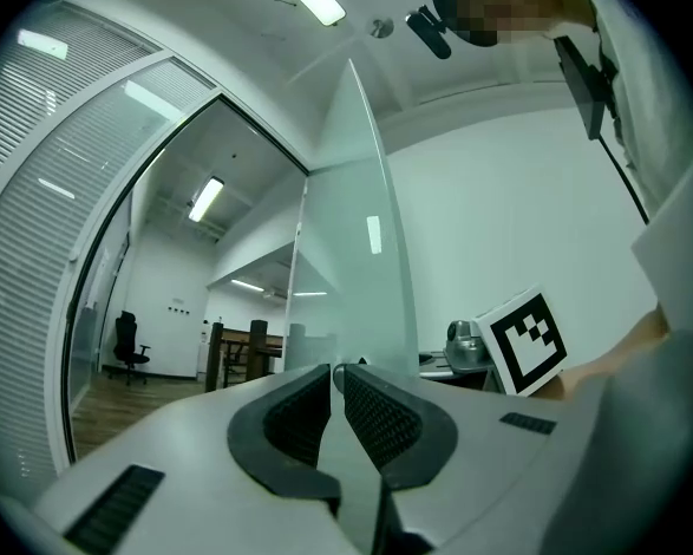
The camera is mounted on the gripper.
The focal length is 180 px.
[request] Depth-wise, which is further back, the point at (278, 235) or the point at (248, 221)?
[reply] The point at (248, 221)
[request] Depth-wise, which is further back, the point at (448, 224) or the point at (191, 245)?
[reply] The point at (191, 245)
[request] does the camera sit more than 40 cm from the point at (483, 236)
[reply] Yes
[request] What depth does the camera see the point at (476, 261) at? Use centimetres.
[reply] 78 cm
